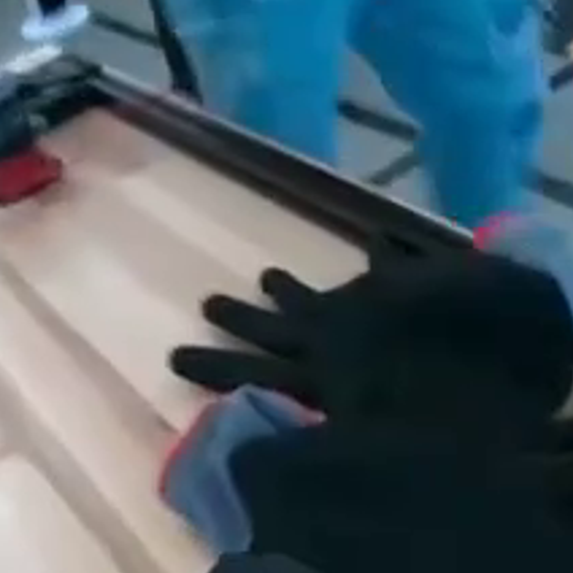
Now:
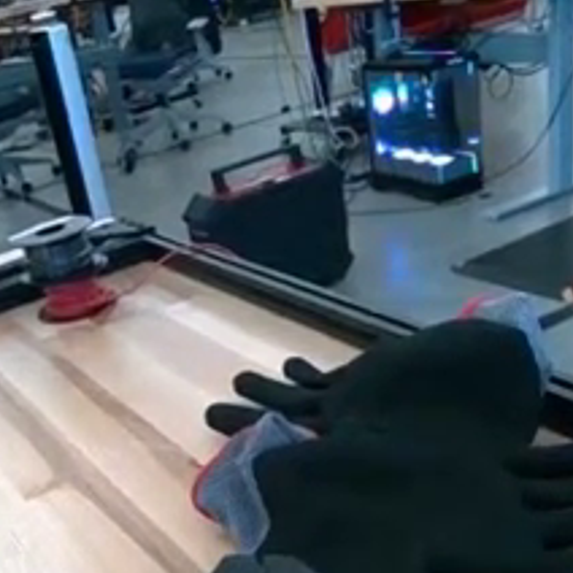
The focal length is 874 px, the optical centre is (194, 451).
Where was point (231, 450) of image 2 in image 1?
[203, 429]
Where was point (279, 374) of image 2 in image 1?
[258, 292]
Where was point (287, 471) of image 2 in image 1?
[271, 474]
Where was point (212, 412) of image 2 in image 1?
[179, 356]
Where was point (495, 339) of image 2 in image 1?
[524, 287]
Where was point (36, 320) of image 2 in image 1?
out of view
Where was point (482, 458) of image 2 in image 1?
[505, 445]
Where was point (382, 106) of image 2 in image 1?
out of view
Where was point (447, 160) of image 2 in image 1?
out of view
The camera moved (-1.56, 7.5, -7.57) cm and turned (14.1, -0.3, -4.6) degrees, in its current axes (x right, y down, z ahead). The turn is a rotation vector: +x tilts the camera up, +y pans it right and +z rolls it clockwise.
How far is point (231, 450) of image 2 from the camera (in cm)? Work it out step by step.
In image 1: (203, 429)
Lens distortion: small
With the camera's turn undone = (203, 429) rotated by (-14.1, 0.3, 4.6) degrees = (201, 648)
Shift in y = 648 − 450 = 198 px
Pixels from centre = 648 − 451 = 197 px
Depth = (focal length × move down − pixels from centre × move ahead) ÷ shift = (874 × 7.5 − 197 × (-7.57)) ÷ 198 = (6555 − (-1491.29)) ÷ 198 = 8046.29 ÷ 198 = 40.6 cm
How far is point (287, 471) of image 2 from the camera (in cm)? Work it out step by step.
In image 1: (271, 474)
Lens distortion: small
With the camera's turn undone = (271, 474) rotated by (-14.1, 0.3, 4.6) degrees = (268, 702)
Shift in y = 702 − 471 = 231 px
Pixels from centre = 702 − 451 = 251 px
Depth = (focal length × move down − pixels from centre × move ahead) ÷ shift = (874 × 7.5 − 251 × (-7.57)) ÷ 231 = (6555 − (-1900.07)) ÷ 231 = 8455.07 ÷ 231 = 36.6 cm
